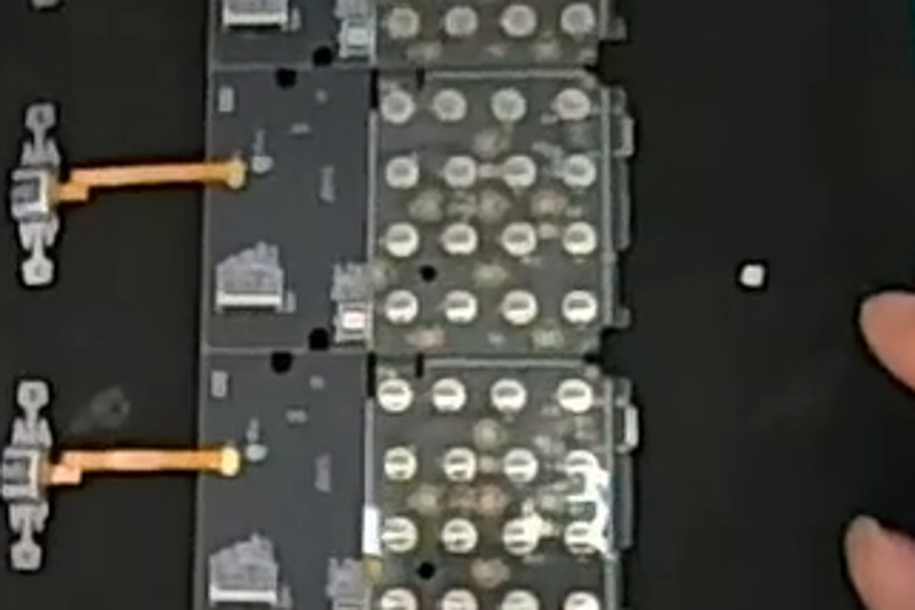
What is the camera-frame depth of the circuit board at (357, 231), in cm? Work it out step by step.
Opposite edges: (8, 204), (629, 220)
Physical span across the line of sight: about 11.9 cm
Apparent span = sqrt((629 - 8)^2 + (220 - 204)^2) = 621 px
Focal length: about 1800 px
Depth = focal length * physical span / apparent span = 1800 * 11.9 / 621 = 34.5 cm
